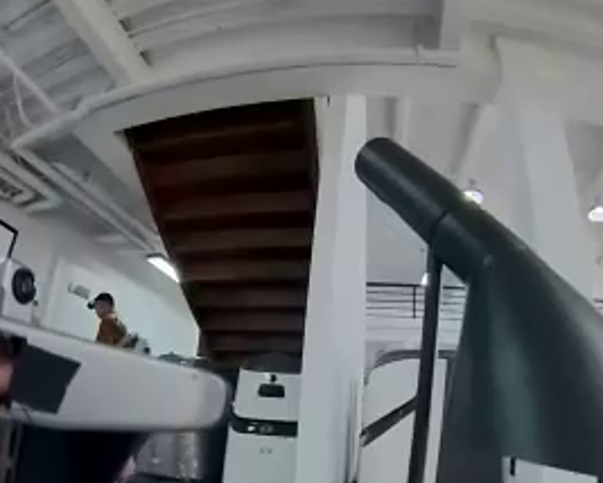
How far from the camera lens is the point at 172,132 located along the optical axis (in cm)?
238.8

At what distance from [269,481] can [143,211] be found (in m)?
2.767

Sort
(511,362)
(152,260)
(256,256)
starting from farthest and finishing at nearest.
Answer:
(152,260)
(256,256)
(511,362)

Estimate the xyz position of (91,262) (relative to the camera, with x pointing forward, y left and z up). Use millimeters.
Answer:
(3521, 2221, -103)

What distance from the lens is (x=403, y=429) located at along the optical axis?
1.279 m

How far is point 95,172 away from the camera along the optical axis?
9.266 ft

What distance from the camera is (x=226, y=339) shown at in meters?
3.176

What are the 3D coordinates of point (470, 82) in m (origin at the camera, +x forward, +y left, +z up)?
(1.670, -0.809, 0.862)

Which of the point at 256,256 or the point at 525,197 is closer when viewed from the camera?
the point at 525,197

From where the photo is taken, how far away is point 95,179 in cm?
283.4

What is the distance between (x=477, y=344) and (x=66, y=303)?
389.1 cm

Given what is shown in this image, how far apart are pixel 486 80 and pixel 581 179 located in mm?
5672

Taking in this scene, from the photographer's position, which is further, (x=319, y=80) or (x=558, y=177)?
(x=319, y=80)

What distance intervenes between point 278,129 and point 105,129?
1.114 m

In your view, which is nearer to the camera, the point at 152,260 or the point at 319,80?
the point at 319,80

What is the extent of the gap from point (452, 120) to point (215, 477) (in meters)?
6.095

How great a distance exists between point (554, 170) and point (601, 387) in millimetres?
1468

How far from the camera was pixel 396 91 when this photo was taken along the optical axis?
1.827 meters

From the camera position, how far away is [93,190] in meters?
2.808

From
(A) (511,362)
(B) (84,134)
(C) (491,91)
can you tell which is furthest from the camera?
(B) (84,134)

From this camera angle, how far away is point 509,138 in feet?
4.775

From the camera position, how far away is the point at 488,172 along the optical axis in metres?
6.395

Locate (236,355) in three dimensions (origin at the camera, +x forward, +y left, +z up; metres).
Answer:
(3.139, 0.648, -1.045)
